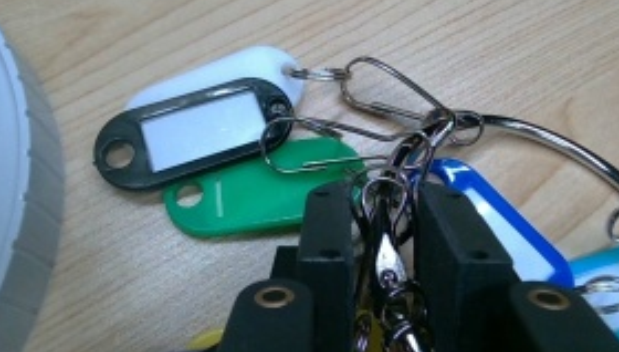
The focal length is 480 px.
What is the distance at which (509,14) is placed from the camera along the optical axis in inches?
5.82

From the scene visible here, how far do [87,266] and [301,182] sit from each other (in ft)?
0.168

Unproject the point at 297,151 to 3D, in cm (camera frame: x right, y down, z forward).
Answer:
(-0.3, -0.6, 12.0)

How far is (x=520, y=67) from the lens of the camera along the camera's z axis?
139mm

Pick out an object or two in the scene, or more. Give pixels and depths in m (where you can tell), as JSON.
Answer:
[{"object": "green tag", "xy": [255, 195], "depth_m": 0.114}, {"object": "black-rimmed tag", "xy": [193, 133], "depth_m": 0.116}, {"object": "large wire ring", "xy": [586, 158]}]

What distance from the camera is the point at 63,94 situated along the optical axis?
0.412 ft

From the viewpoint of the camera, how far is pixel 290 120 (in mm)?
120

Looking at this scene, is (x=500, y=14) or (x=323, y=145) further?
(x=500, y=14)

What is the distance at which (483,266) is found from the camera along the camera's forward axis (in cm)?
6.8

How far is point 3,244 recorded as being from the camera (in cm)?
9.5

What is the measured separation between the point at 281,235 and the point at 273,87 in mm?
38

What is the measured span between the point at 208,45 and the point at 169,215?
0.051 m

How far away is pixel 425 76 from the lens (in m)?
0.135

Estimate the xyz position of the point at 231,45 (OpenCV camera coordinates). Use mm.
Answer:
(-22, -36, 136)

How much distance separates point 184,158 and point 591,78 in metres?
0.118

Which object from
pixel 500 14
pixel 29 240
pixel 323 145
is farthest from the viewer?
pixel 500 14

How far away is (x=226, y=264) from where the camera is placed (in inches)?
4.28

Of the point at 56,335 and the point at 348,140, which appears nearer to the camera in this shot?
the point at 56,335
